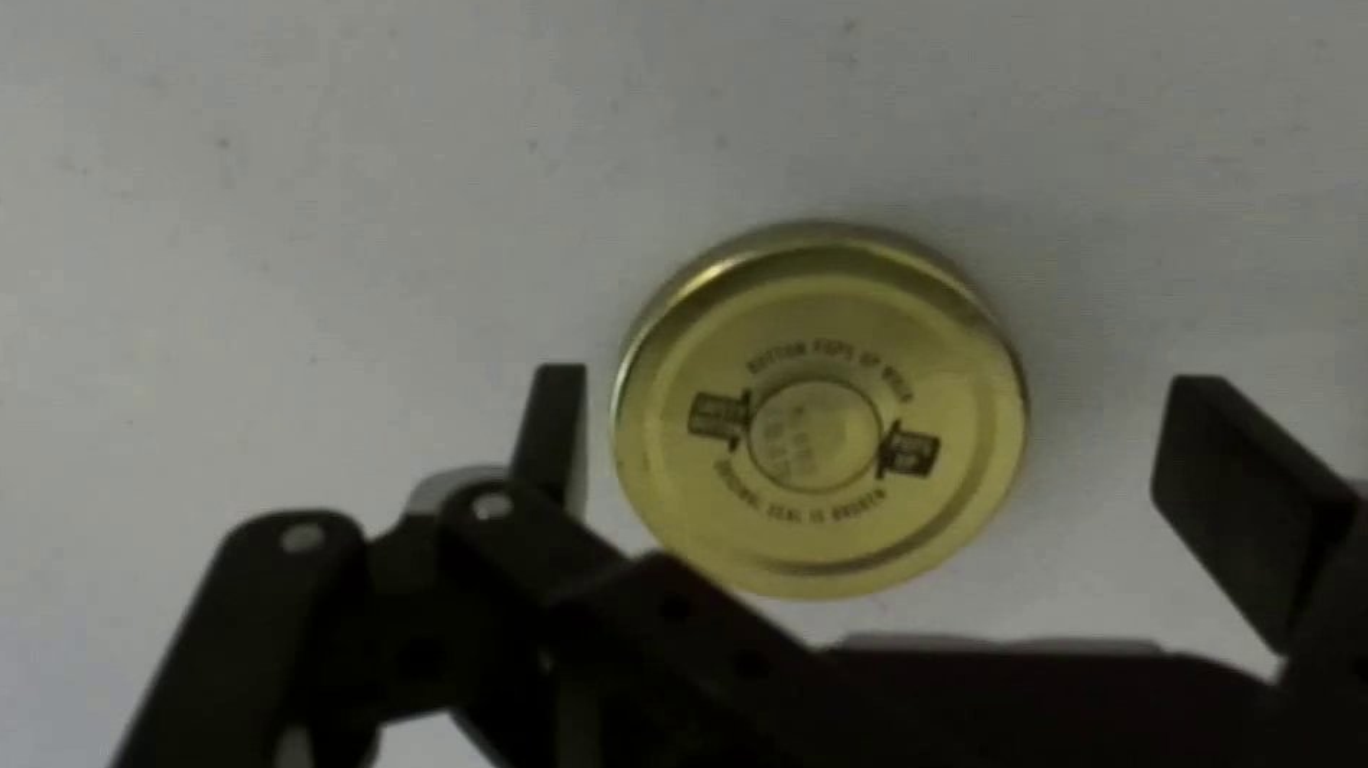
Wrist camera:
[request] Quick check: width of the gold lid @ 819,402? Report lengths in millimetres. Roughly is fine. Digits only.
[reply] 65
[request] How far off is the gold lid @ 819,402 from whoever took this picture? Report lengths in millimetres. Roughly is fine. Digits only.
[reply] 168
